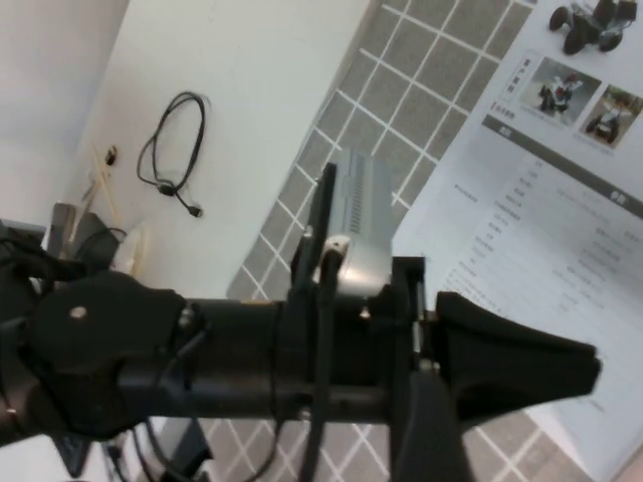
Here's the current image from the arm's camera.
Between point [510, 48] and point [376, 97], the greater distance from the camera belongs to point [376, 97].
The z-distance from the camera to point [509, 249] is 368 mm.
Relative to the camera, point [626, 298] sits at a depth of 320 mm.
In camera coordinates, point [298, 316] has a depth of 262 mm.
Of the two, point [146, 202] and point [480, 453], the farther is point [146, 202].
